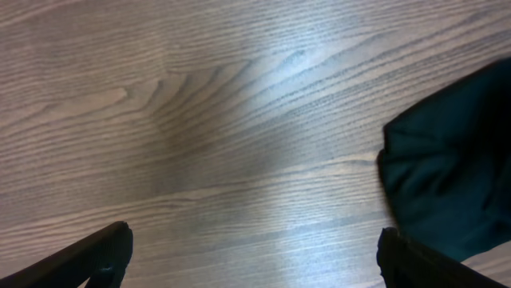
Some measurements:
**Determine the left-right offset of the black fabric at column 444, row 157 from the fingertips. (Unit: inches)**
It comes to 8.1in right.

**What's the along-axis gap between the gripper tips and the black fabric at column 444, row 157? (Unit: inches)**
The black fabric at column 444, row 157 is 7.0in ahead.

